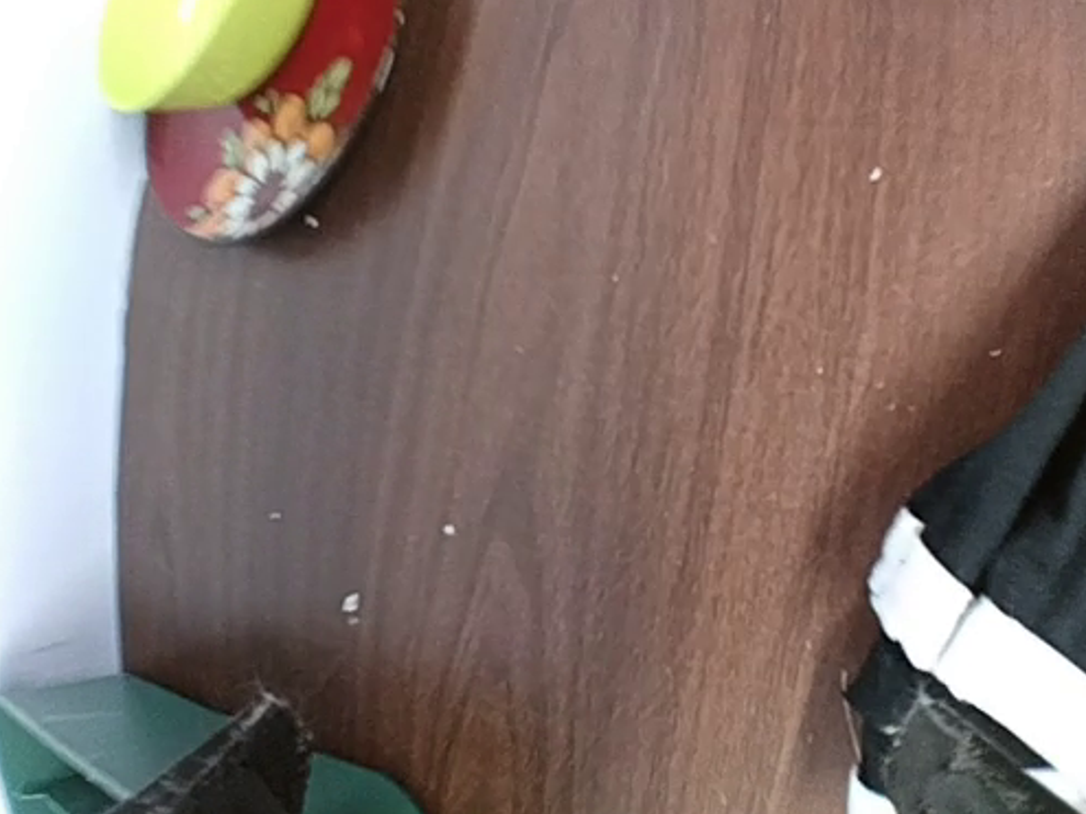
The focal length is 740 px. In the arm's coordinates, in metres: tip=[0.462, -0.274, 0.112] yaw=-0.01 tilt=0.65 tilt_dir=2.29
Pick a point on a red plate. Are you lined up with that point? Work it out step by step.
Red plate: at (233, 170)
Going straight down, the gripper lands at: (771, 595)
Offset right in the image ≈ -0.203 m
Offset up in the image ≈ 0.142 m
Image right, in the arm's axes = (cos(yaw), sin(yaw)) = (cos(-0.01), sin(-0.01)) = (1.000, -0.010)
Image up, in the arm's axes = (-sin(yaw), cos(yaw)) = (0.010, 1.000)
Move = offset right × image right + offset up × image up = -0.203 × (1.000, -0.010) + 0.142 × (0.010, 1.000) = (-0.202, 0.144) m
New position = tip + move = (0.462, -0.274) + (-0.202, 0.144) = (0.260, -0.130) m
Distance to move = √((-0.202)² + 0.144²) = 0.248 m
Lined up (within 0.02 m)? 0.248 ≥ 0.02, so no
